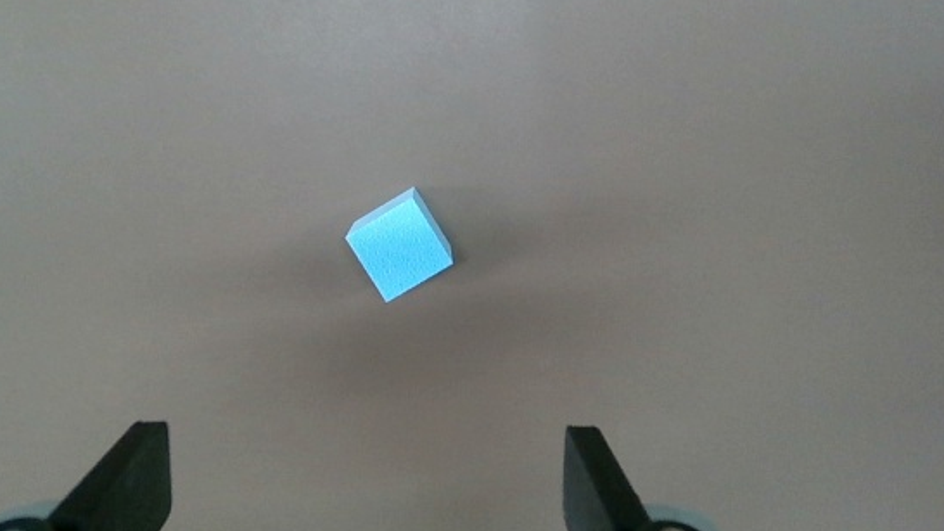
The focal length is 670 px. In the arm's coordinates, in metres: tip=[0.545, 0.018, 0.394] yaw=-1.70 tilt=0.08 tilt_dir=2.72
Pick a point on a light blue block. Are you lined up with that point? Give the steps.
Light blue block: pixel (400, 246)
Where the gripper would land: (408, 190)
Offset right in the picture ≈ -0.007 m
Offset up in the picture ≈ -0.040 m
Picture right, in the arm's axes = (cos(yaw), sin(yaw)) = (cos(-1.70), sin(-1.70)) = (-0.129, -0.992)
Picture up, in the arm's axes = (-sin(yaw), cos(yaw)) = (0.992, -0.129)
Move = offset right × picture right + offset up × picture up = -0.007 × (-0.129, -0.992) + (-0.040) × (0.992, -0.129) = (-0.039, 0.012) m
Goal = tip + move = (0.545, 0.018) + (-0.039, 0.012) = (0.506, 0.030) m
Distance to move = √((-0.039)² + 0.012²) = 0.041 m
Lined up (within 0.02 m)? 0.041 ≥ 0.02, so no
